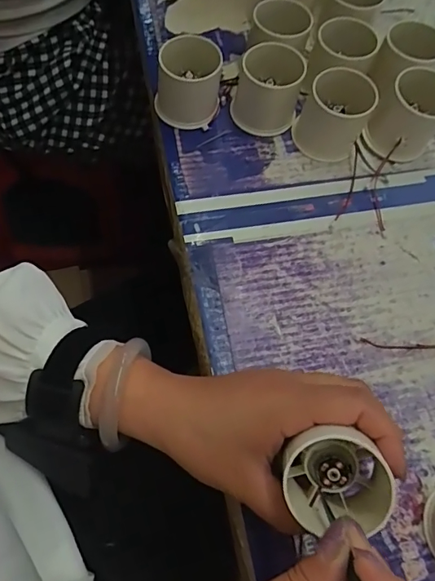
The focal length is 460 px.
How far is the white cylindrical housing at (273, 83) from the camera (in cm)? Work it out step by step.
Edge pixels: (279, 43), (256, 136)
Real size ≈ 8.0 cm
Size in pixels = √((279 - 256)² + (136 - 43)²) = 96 px
Distance = focal length · real size / size in pixels = 460 · 8.0 / 96 = 38.3 cm
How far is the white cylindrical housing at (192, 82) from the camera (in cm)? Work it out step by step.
Edge pixels: (188, 34), (188, 130)
Real size ≈ 8.0 cm
Size in pixels = 130 - 34 = 96 px
Distance = focal length · real size / size in pixels = 460 · 8.0 / 96 = 38.3 cm
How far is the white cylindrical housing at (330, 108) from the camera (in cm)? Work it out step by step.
Edge pixels: (356, 70), (312, 159)
Real size ≈ 8.1 cm
Size in pixels = √((356 - 312)² + (159 - 70)²) = 99 px
Distance = focal length · real size / size in pixels = 460 · 8.1 / 99 = 37.6 cm
